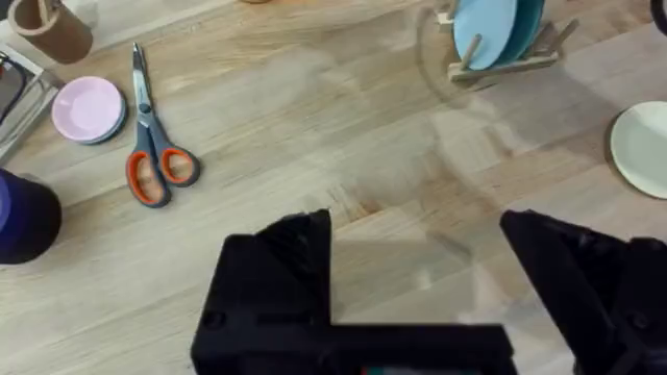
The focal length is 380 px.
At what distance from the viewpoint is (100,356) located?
39.5cm

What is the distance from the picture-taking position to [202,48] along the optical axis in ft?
1.55

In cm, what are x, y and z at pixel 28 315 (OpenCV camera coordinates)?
(-32.2, 13.2, 40.5)

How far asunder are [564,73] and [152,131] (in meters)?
0.49

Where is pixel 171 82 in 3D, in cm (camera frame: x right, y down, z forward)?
(-19.4, -13.3, 46.3)

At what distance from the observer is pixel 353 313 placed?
0.40 meters

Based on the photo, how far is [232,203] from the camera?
16.86 inches

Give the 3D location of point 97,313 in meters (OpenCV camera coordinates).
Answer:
(-0.249, 0.130, 0.404)

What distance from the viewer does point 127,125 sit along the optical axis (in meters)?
0.45

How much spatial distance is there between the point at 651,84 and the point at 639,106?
0.04 meters

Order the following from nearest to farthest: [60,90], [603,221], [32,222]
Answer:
[32,222] → [603,221] → [60,90]

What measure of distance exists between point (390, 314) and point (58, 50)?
19.18 inches

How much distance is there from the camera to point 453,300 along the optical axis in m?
0.40

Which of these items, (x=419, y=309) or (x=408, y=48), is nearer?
(x=419, y=309)

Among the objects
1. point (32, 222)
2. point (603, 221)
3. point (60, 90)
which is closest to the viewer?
point (32, 222)

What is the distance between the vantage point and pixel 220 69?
465 millimetres

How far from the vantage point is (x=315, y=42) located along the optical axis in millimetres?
471

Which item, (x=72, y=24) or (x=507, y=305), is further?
(x=72, y=24)

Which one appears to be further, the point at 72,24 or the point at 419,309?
the point at 72,24

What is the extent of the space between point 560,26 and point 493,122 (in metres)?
0.16

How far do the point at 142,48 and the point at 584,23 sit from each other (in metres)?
0.55

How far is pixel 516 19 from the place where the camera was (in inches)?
14.52

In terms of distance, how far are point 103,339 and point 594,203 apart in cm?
55.0
